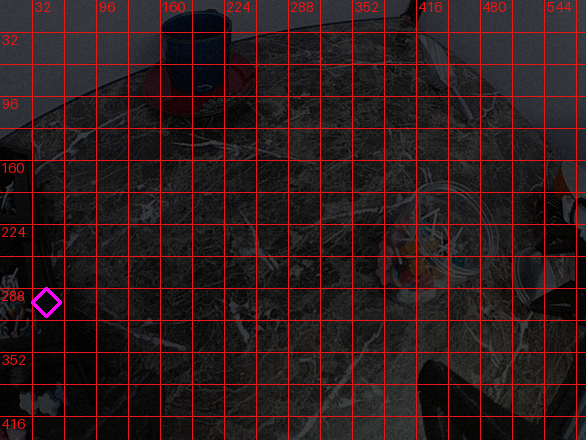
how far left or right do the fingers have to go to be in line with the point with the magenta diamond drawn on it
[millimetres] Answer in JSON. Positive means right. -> {"right_mm": -207}
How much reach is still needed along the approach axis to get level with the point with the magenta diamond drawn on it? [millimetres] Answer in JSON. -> {"answer_mm": 99}
